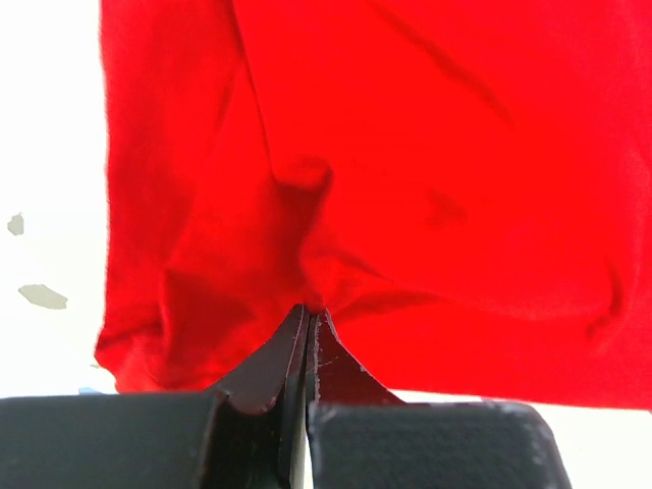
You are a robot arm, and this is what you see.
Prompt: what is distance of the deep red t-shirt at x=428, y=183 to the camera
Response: About 6.3 inches.

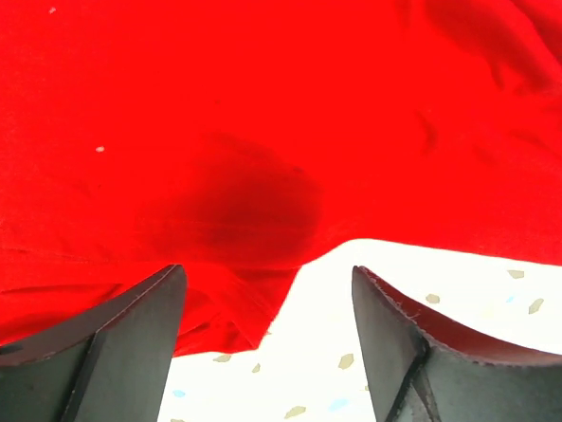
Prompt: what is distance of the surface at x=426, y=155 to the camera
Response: About 8.3 inches.

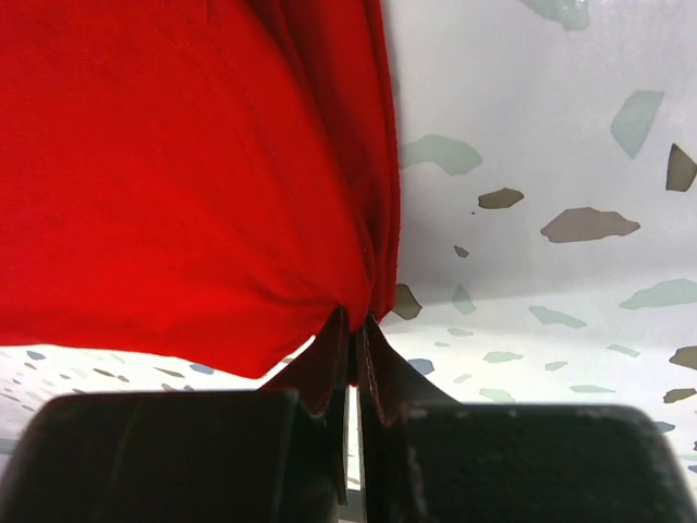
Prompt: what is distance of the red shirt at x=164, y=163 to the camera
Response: About 4.6 inches.

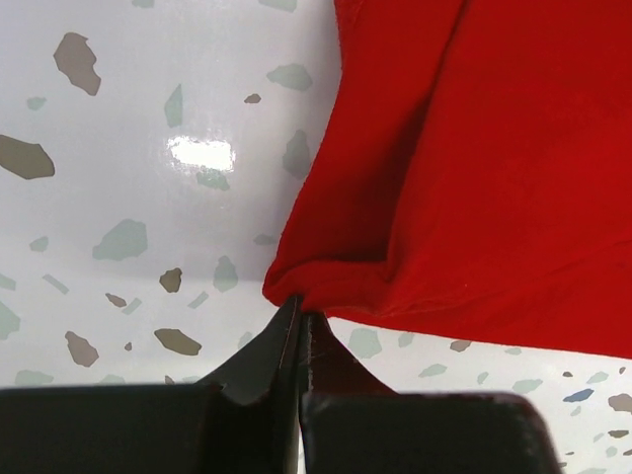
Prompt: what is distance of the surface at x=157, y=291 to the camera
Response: About 6.4 inches.

